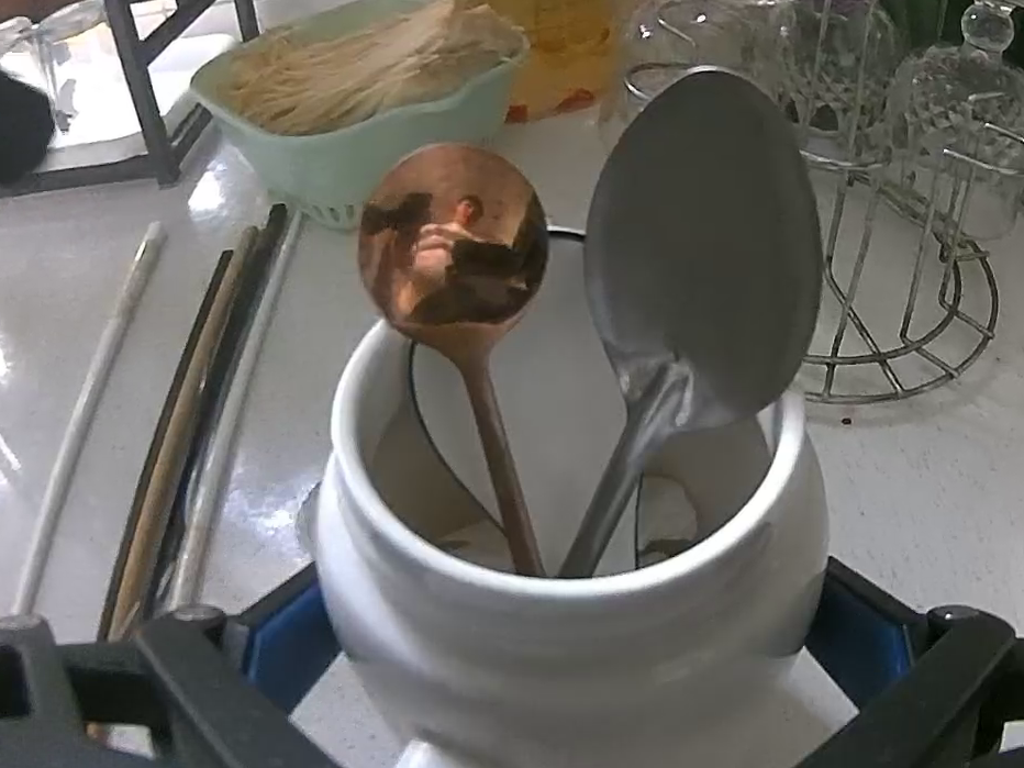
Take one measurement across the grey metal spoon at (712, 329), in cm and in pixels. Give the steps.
Actual size ~ 3.0 cm
Endpoints: (593, 321), (812, 336)
Apparent size = sqrt((812 - 593)**2 + (336 - 321)**2) = 220 px
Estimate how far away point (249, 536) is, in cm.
24.4
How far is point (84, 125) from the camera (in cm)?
41.3
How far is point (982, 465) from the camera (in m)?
0.258
